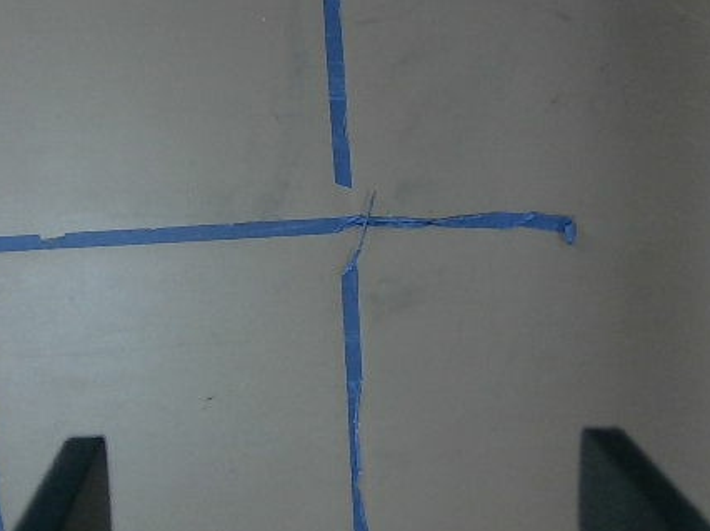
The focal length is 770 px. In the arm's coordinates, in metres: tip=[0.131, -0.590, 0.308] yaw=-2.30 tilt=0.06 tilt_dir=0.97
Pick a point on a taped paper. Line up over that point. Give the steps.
Taped paper: pixel (347, 220)
Going straight down, the gripper lands at: (334, 211)
Gap right in the picture ~ 0.008 m
Gap up in the picture ~ -0.006 m
Picture right, in the arm's axes = (cos(yaw), sin(yaw)) = (cos(-2.30), sin(-2.30)) = (-0.666, -0.746)
Picture up, in the arm's axes = (-sin(yaw), cos(yaw)) = (0.746, -0.666)
Move = gap right * picture right + gap up * picture up = 0.008 * (-0.666, -0.746) + (-0.006) * (0.746, -0.666) = (-0.010, -0.002) m
Goal = tip + move = (0.131, -0.590) + (-0.010, -0.002) = (0.121, -0.592) m
Distance to move = sqrt((-0.010)**2 + (-0.002)**2) = 0.010 m
Lined up before moving (within 0.02 m)? 0.010 < 0.02, so yes
